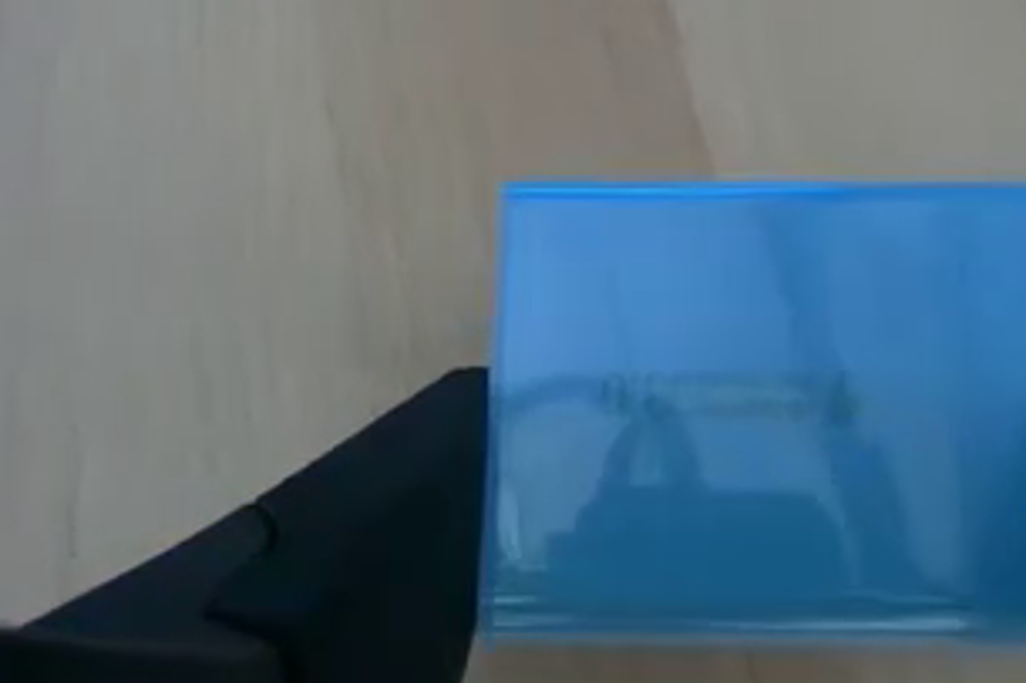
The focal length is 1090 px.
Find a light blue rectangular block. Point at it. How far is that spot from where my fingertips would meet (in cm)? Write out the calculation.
Where the fingertips would meet: pixel (767, 423), depth ≈ 11.0 cm
Light blue rectangular block: pixel (778, 445), depth ≈ 9.8 cm
Ahead = object depth - fingertip depth = 9.8 - 11.0 = -1.2 cm
Right of the fingertips ≈ 0.0 cm
Down from the fingertips ≈ 0.0 cm
Total distance = √(ahead² + right² + down²) = √((-1.2)² + 0.0² + 0.0²) = 1.2 cm
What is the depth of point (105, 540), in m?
0.12
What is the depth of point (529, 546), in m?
0.10
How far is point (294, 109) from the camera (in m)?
0.14
